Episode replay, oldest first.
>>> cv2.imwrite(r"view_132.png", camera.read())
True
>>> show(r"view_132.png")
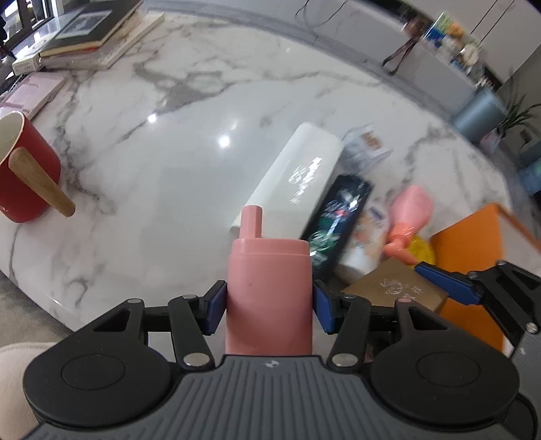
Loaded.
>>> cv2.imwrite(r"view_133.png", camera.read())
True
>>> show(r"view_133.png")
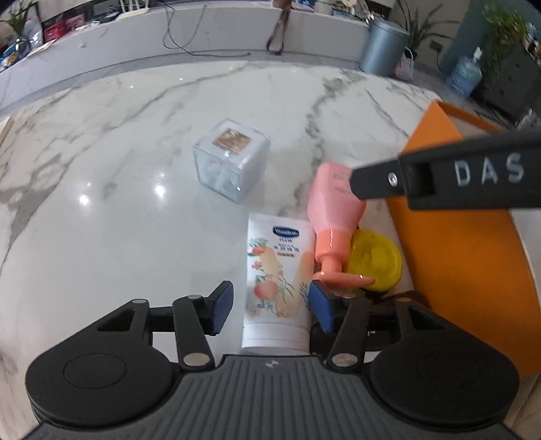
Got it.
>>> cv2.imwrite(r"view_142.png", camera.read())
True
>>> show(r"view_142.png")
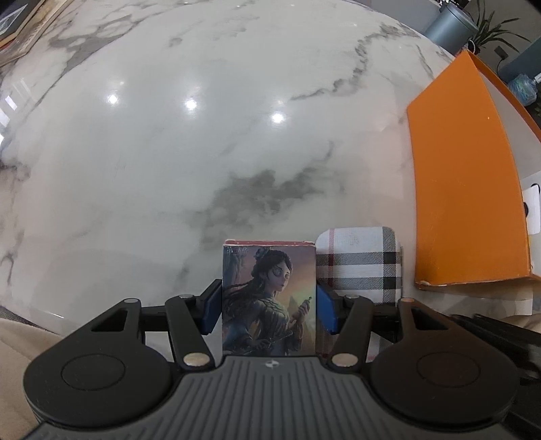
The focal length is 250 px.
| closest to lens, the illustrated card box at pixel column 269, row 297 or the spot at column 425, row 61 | The illustrated card box at pixel column 269, row 297. |
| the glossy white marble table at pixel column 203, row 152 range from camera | 188 mm. |
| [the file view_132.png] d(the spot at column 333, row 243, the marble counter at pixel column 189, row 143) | 191 mm. |
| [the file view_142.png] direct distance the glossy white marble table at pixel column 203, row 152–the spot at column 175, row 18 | 220 mm. |
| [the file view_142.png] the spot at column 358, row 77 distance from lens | 250 mm. |
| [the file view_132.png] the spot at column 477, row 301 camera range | 117 mm. |
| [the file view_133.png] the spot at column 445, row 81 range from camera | 1780 mm. |
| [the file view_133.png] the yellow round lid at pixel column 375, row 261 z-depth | 187 mm. |
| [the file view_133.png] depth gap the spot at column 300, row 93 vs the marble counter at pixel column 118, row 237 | 145 mm. |
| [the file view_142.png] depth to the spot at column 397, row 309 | 87 mm. |
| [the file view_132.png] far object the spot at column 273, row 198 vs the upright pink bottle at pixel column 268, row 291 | The spot at column 273, row 198. |
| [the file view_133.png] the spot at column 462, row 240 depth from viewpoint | 143 mm. |
